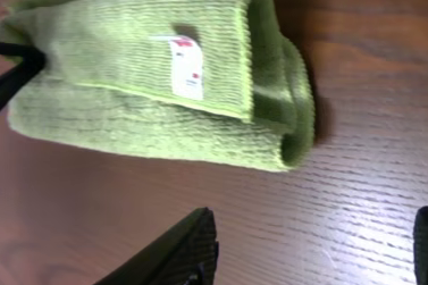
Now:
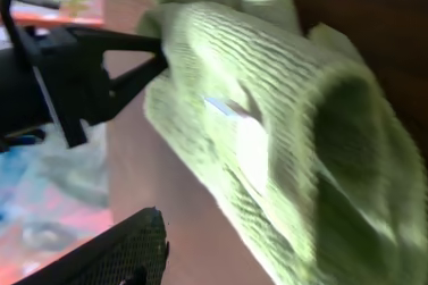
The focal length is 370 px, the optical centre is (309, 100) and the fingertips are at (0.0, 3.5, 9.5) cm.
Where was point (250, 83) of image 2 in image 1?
[191, 15]
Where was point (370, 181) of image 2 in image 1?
[274, 63]
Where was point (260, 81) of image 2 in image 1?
[205, 7]
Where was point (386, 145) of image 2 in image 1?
[281, 41]
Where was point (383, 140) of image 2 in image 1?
[279, 37]
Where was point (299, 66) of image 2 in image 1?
out of view
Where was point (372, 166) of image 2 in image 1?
[274, 54]
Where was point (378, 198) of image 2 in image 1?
[281, 73]
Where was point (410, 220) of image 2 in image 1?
[299, 85]
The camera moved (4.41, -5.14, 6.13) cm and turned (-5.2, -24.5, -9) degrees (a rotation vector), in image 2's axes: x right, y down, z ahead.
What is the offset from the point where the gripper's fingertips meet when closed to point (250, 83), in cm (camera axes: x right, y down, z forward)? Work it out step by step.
In image 1: (191, 15)
Lens distortion: small
With the camera's turn undone = (191, 15) rotated by (5.2, 24.5, 9) degrees = (369, -23)
Parallax in x = 369 - 250 = 119 px
Pixels from centre = 369 - 309 = 60 px
Depth = (focal length · move right - pixels from centre · move ahead) / parallax = (370 · 4.41 - 60 · 6.13) / 119 = (1631.7 - 367.8) / 119 = 1263.9 / 119 = 10.6 cm
Right of the camera = (x - centre x) · depth / focal length = (250 - 309) · 10.6 / 370 = -1.7 cm
Down from the camera = (y - centre y) · depth / focal length = (83 - 100) · 10.6 / 370 = -0.5 cm
From the fingertips = (right, down, depth) - fingertips = (-1.7, -0.5, 10.6) - (0.0, 3.5, 9.5) = (-1.7, -4.0, 1.1) cm
Would closing now pinch that exact spot? no
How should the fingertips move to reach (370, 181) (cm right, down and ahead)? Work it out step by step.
In image 1: (274, 63)
Lens distortion: small
With the camera's turn undone = (274, 63) rotated by (5.2, 24.5, 9) degrees = (447, 33)
Parallax in y = 33 - 181 = -148 px
Pixels from centre = 33 - 100 = -67 px
Depth = (focal length · move down - pixels from centre · move ahead) / parallax = (370 · (-5.14) - (-67) · 6.13) / (-148) = (-1901.8 - (-410.71)) / (-148) = -1491.09 / (-148) = 10.1 cm
Right of the camera = (x - centre x) · depth / focal length = (370 - 309) · 10.1 / 370 = 1.7 cm
Down from the camera = (y - centre y) · depth / focal length = (181 - 100) · 10.1 / 370 = 2.2 cm
From the fingertips = (right, down, depth) - fingertips = (1.7, 2.2, 10.1) - (0.0, 3.5, 9.5) = (1.7, -1.3, 0.6) cm
Would closing now pinch that exact spot? maybe
